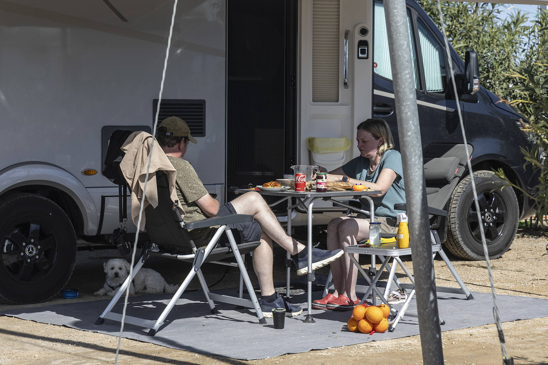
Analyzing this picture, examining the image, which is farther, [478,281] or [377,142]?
[478,281]

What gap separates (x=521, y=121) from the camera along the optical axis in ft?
17.6

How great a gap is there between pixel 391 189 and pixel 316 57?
7.09ft

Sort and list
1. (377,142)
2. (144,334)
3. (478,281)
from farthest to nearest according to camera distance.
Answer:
(478,281)
(377,142)
(144,334)

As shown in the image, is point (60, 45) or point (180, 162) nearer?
point (180, 162)

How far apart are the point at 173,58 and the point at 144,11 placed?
44 centimetres

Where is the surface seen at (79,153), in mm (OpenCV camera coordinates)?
(-1378, -208, 9859)

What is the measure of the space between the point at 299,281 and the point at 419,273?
6080 mm

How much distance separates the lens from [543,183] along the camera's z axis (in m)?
4.77

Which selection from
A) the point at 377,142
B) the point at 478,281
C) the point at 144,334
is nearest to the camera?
the point at 144,334

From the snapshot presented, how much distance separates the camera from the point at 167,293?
1041 centimetres

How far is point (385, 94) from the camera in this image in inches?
457

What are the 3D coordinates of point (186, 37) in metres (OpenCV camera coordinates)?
(-0.66, -1.10, 10.55)

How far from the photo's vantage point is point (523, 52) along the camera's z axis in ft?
59.6

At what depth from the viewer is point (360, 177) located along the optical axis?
9578mm

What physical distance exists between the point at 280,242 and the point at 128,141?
1255mm

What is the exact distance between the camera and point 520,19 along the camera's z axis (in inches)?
693

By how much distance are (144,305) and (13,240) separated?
100cm

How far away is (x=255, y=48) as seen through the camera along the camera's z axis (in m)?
11.9

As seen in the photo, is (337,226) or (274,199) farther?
(274,199)

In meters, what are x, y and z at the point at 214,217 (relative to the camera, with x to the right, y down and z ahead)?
(-0.34, 0.20, 8.01)

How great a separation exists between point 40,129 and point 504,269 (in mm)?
4677

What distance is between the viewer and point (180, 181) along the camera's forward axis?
8125 millimetres
